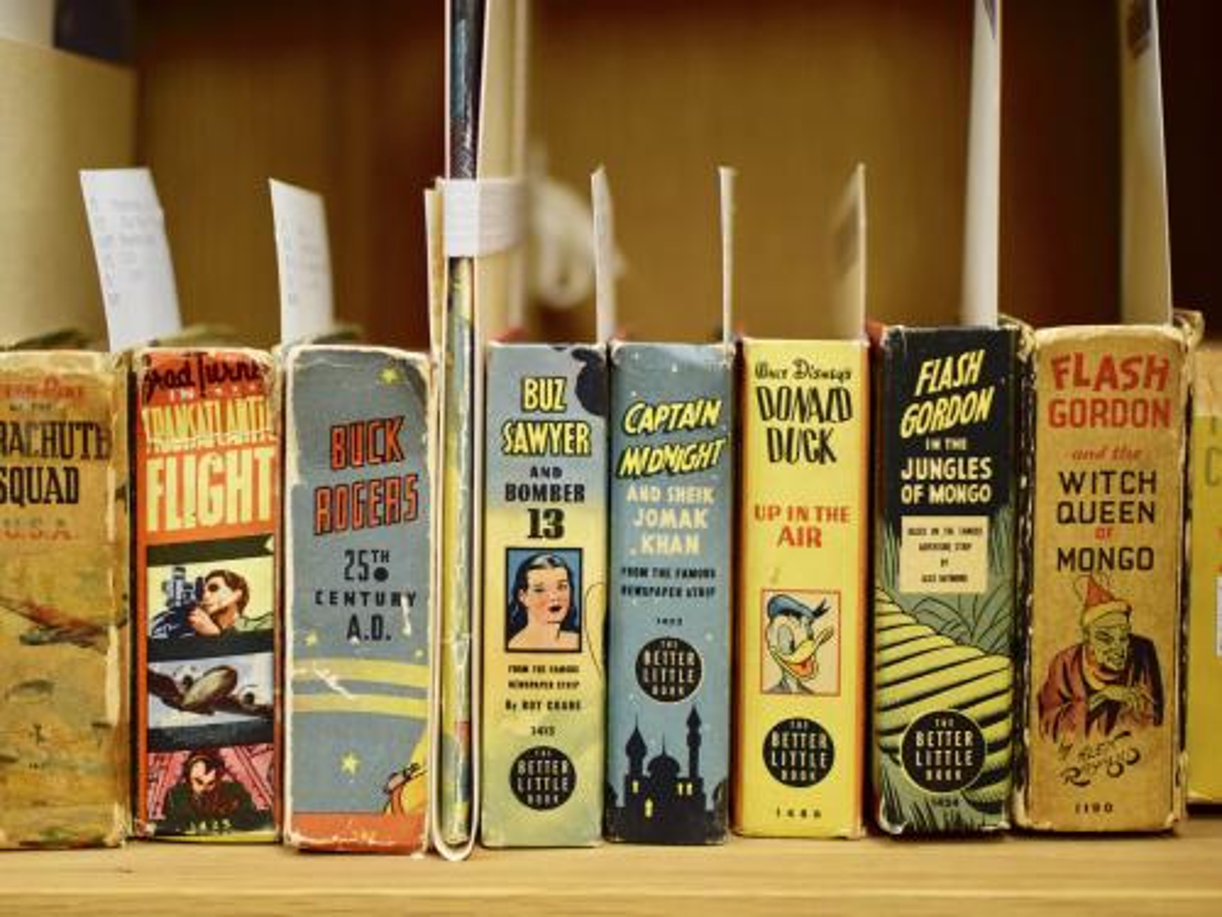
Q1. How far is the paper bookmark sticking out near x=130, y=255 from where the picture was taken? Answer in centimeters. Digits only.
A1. 58.3

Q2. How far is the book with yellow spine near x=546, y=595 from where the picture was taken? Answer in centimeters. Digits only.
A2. 52.7

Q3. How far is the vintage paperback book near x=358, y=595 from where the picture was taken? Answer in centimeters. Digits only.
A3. 52.3

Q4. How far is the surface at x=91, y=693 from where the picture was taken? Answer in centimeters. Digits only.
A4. 52.5

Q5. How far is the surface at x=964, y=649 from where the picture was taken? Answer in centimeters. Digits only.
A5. 53.1

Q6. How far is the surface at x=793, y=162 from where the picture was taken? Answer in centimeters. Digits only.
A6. 68.9

